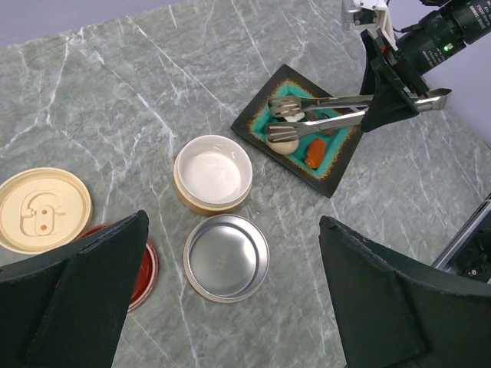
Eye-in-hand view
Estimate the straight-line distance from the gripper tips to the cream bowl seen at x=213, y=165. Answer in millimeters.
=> 332
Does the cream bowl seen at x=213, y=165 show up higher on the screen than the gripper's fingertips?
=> yes
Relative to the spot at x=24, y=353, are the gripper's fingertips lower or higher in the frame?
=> higher
